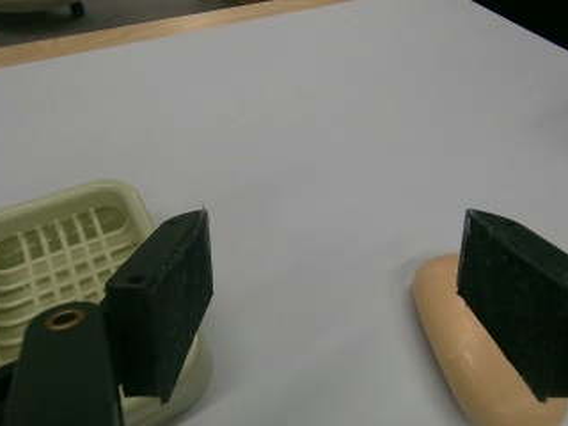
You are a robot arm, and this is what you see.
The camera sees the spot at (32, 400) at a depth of 5.1 cm.
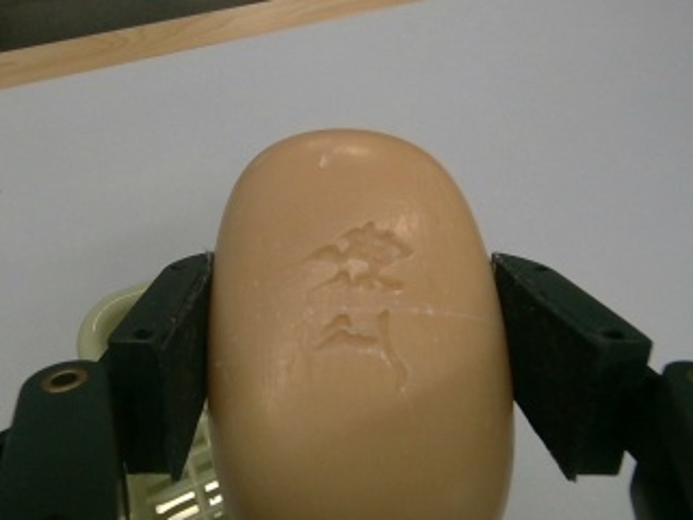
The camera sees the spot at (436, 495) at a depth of 7.3 cm.
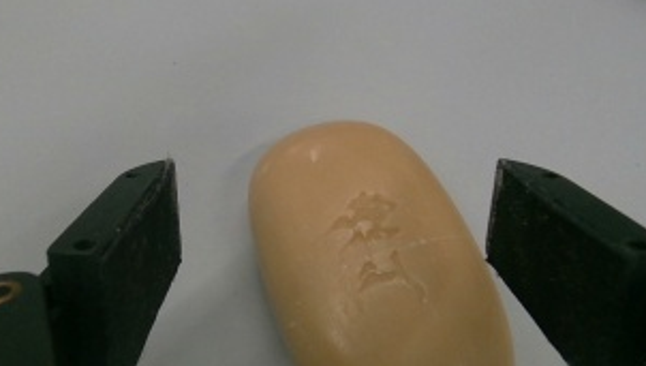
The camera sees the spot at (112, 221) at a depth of 7.2 cm.
